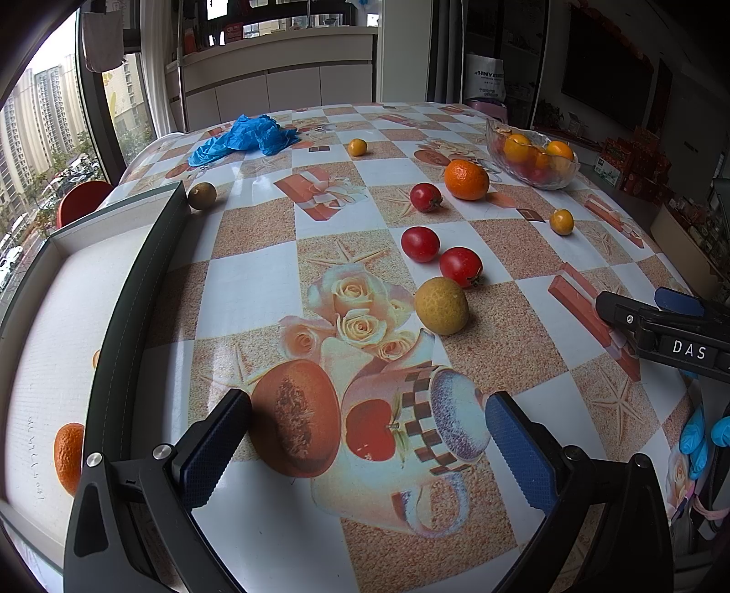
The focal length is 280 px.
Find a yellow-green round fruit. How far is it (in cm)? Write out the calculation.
Pixel: (442, 307)
Edges: (432, 278), (450, 334)
Size in the image = sqrt((450 - 432)^2 + (334 - 278)^2) = 59 px
Real size ≈ 2.7 cm
Distance = focal length * real size / size in the image = 280 * 2.7 / 59 = 12.8 cm
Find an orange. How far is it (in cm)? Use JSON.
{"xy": [467, 182], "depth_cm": 19.8}
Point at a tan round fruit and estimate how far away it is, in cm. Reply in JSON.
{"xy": [201, 196], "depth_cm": 19.9}
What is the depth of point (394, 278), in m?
0.16
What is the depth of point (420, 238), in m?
0.16
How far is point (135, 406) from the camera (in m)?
0.10
